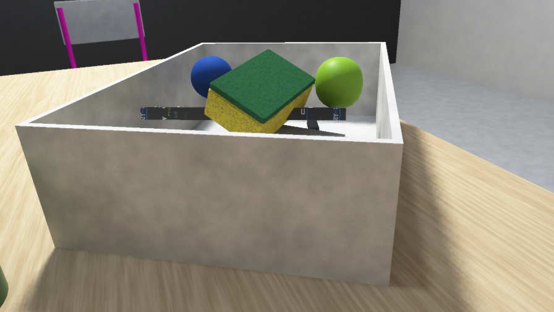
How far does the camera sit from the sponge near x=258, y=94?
0.358 m.
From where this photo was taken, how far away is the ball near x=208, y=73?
0.509 m.
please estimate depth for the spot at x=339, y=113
0.394 m.
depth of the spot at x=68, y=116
0.371 m.
